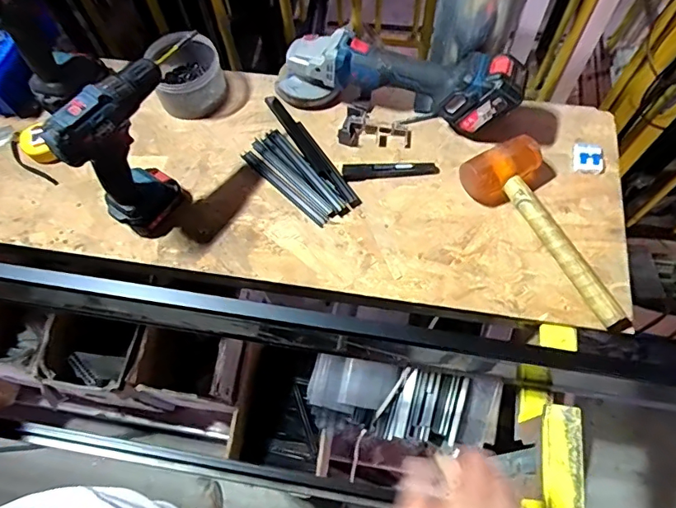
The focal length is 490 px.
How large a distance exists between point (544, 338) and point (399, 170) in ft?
1.030

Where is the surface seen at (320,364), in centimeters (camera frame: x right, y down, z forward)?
(-3.8, 23.9, 104.8)

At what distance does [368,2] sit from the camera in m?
2.085

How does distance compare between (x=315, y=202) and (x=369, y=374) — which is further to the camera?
(x=369, y=374)

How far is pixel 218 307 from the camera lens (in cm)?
64.2

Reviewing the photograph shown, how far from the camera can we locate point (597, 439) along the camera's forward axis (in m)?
1.442

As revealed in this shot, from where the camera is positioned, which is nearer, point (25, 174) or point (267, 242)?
point (267, 242)

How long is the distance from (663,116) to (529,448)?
2.613ft

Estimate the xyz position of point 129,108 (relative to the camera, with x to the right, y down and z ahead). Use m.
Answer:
(-0.250, -0.175, 0.585)

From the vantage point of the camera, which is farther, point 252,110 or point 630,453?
point 630,453

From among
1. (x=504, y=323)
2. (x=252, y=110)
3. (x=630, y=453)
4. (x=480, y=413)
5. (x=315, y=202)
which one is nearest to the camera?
(x=504, y=323)

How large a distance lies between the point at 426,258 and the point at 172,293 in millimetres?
350

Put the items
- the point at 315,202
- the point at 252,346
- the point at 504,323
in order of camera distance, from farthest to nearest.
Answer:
1. the point at 252,346
2. the point at 315,202
3. the point at 504,323

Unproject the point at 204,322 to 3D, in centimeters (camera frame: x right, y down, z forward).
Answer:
(-19.1, 9.9, 70.0)

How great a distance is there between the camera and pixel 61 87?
81.1cm

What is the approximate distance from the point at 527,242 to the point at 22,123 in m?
0.846

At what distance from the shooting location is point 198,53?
2.712ft

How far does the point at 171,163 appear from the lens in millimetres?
788

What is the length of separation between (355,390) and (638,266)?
93.5 centimetres

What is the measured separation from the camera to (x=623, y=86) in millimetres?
1024

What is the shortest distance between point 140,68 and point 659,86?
3.266 feet

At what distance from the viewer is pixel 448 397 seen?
999 mm

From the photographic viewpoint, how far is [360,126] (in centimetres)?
77.3
